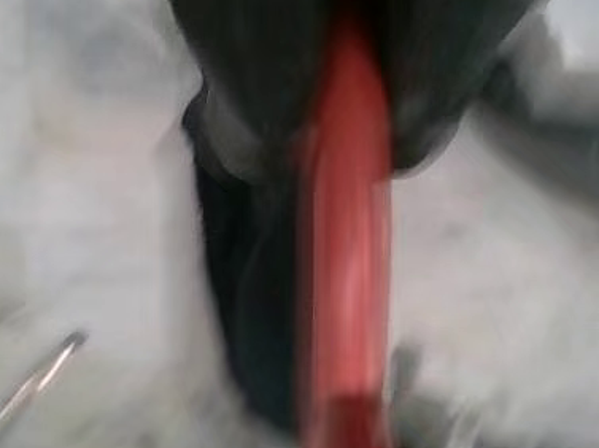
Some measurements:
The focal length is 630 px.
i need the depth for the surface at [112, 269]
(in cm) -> Estimated at 102.6 centimetres.
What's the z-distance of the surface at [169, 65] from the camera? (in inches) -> I'd estimate 33.9 inches.
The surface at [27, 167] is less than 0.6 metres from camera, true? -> No.
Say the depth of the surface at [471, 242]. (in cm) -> Around 107.5 centimetres.
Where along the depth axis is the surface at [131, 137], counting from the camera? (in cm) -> Maybe 90.4 centimetres.
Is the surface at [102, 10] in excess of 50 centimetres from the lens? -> Yes.
